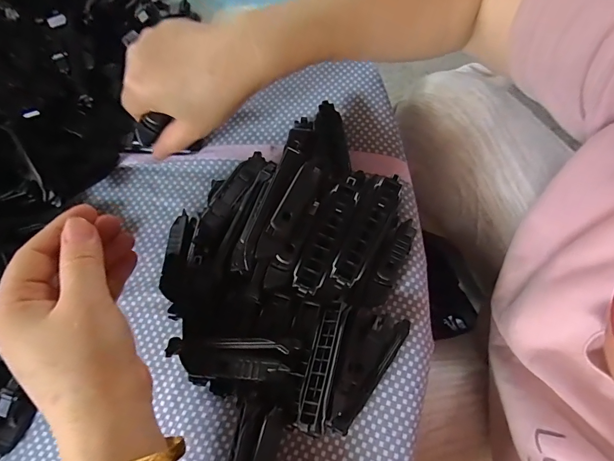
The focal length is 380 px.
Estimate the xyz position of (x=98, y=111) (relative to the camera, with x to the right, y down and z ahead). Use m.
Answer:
(-0.170, -0.098, 0.321)

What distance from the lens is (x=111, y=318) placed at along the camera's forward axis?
196 mm

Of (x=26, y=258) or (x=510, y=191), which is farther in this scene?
(x=510, y=191)

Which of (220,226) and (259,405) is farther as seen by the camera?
(220,226)

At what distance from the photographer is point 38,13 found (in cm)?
34.7

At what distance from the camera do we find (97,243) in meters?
0.22

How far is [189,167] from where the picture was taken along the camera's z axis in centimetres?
31.9

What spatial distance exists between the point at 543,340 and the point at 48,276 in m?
0.31

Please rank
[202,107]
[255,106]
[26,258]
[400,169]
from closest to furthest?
[26,258], [202,107], [400,169], [255,106]

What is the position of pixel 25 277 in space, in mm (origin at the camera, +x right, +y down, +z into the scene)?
(-143, 24, 203)

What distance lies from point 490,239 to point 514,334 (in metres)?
0.16

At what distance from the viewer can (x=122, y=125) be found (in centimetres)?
32.5

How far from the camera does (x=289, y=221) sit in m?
0.22

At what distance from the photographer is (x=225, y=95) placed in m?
0.26

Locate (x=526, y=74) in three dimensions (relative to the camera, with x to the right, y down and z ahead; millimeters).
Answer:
(154, -109, 255)

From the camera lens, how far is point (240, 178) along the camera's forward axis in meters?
0.26

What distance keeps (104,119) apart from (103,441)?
0.815ft

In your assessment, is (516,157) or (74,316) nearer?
(74,316)

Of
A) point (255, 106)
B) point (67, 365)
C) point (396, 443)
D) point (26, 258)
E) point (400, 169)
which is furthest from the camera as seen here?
point (255, 106)

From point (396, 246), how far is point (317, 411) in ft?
0.37

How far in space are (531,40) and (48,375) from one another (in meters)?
0.33

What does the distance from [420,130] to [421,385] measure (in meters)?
0.24

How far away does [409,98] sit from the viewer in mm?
380
